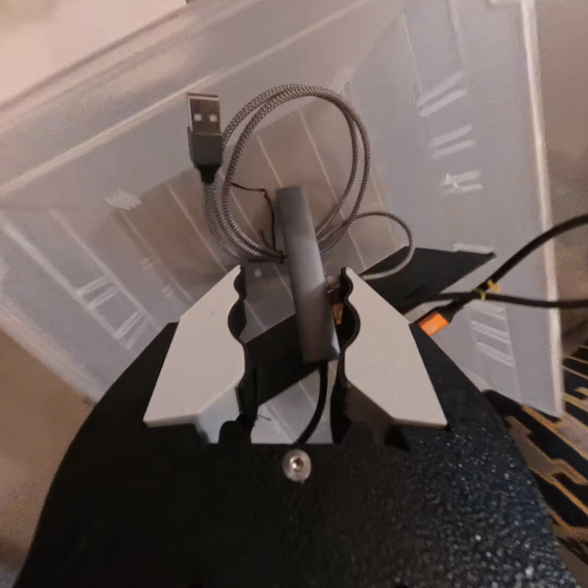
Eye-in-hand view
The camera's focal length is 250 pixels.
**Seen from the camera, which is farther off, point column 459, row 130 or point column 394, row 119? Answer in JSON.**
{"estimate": "point column 394, row 119"}

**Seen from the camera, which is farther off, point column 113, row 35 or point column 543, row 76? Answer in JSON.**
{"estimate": "point column 543, row 76"}

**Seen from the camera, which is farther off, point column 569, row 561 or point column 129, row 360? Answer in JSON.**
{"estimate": "point column 569, row 561"}

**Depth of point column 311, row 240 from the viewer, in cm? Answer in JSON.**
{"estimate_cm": 14.5}

